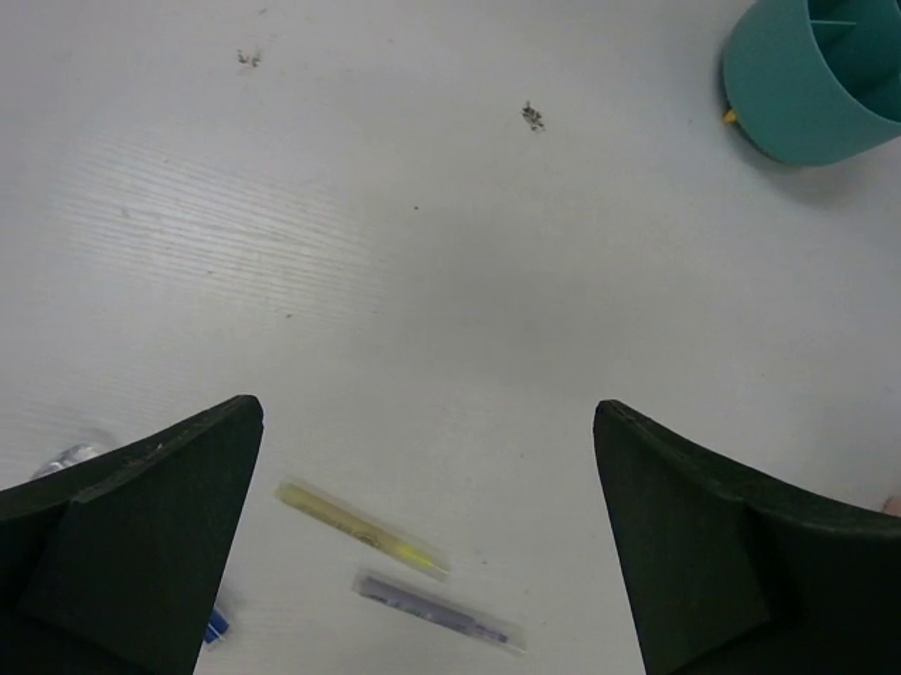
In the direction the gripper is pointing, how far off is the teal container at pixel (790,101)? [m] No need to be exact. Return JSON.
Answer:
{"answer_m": 0.30}
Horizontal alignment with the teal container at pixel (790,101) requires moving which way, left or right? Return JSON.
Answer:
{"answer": "right"}
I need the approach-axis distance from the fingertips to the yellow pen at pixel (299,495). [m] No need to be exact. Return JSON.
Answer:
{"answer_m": 0.06}
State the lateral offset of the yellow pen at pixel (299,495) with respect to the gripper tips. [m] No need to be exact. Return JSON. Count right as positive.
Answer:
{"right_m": -0.08}
